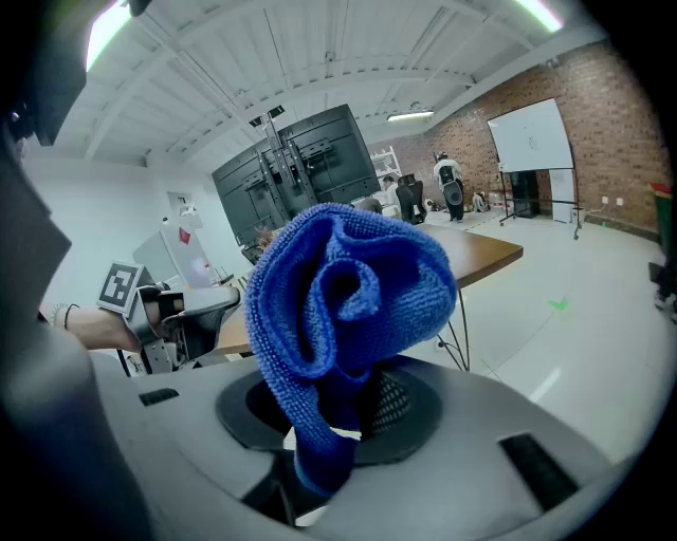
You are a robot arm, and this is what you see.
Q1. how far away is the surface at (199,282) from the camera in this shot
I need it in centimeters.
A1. The depth is 134.3 centimeters.

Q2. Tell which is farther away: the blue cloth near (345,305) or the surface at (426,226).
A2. The farther one is the surface at (426,226).

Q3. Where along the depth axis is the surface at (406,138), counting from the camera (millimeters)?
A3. Approximately 3275 millimeters.

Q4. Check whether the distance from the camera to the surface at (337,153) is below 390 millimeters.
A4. No.

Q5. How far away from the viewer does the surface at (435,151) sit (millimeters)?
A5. It's about 3262 millimeters away.

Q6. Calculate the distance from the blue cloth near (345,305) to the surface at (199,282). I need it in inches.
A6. Roughly 74.7 inches in a straight line.

